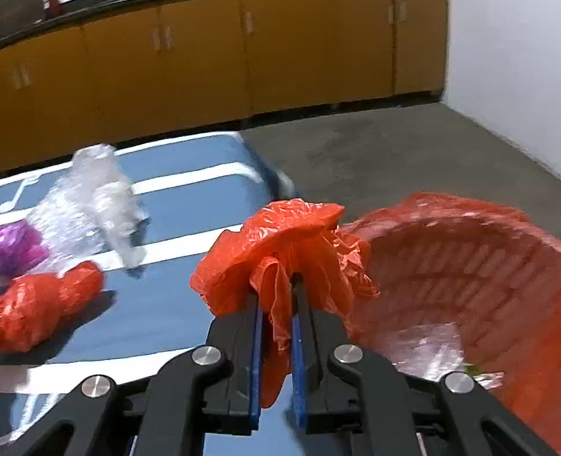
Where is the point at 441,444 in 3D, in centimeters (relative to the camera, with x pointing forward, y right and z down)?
(5.8, 3.3, 4.5)

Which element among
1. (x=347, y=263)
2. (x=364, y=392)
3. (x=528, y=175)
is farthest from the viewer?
(x=528, y=175)

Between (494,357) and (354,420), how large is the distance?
0.407 meters

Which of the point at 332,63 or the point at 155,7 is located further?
the point at 332,63

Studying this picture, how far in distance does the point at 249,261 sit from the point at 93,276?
22.0cm

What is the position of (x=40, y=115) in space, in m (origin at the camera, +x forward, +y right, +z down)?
(1.455, -1.222, -0.544)

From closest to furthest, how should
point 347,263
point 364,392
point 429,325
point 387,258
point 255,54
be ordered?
point 364,392, point 347,263, point 387,258, point 429,325, point 255,54

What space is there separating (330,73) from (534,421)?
5.792 ft

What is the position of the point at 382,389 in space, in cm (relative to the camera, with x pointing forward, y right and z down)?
(6.7, 2.1, 3.3)

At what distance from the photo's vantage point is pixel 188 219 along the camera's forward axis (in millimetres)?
366

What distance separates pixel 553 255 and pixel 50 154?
6.657 feet

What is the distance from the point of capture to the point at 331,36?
1.589 metres

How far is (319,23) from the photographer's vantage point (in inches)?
60.42

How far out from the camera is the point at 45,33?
1.233 metres

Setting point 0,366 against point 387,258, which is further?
point 387,258

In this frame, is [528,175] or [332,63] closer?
[528,175]

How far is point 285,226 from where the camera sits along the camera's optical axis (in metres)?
0.107

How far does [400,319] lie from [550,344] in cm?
18.4

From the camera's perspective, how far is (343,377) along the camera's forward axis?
0.242 feet

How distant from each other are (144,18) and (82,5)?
0.722 metres

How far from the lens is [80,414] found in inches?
2.18

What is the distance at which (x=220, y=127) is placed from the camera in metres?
1.805

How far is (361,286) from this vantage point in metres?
0.124
